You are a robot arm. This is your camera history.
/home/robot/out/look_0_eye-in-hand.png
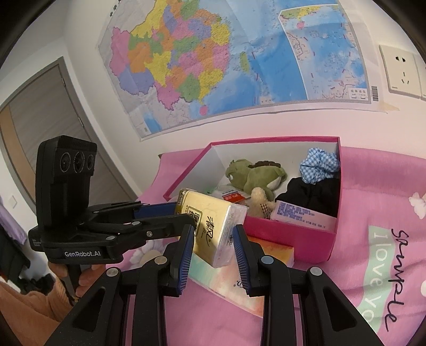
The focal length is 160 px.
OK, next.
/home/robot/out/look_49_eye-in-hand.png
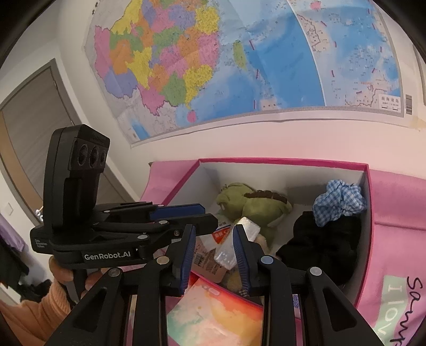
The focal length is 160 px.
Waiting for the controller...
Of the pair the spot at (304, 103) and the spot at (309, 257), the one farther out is the spot at (304, 103).
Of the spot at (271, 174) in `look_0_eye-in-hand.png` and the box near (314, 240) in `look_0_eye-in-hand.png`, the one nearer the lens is the box near (314, 240) in `look_0_eye-in-hand.png`.
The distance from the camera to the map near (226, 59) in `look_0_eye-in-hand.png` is 10.7 inches.
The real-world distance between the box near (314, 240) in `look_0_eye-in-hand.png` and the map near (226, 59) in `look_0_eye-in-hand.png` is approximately 14.2 inches.
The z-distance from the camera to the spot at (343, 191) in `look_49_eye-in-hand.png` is 5.3 inches.
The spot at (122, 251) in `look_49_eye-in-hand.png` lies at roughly 2.9 inches from the camera.
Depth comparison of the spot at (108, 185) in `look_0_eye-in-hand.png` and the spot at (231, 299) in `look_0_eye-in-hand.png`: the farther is the spot at (108, 185) in `look_0_eye-in-hand.png`.
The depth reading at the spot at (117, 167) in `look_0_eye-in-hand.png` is 52.3 inches.
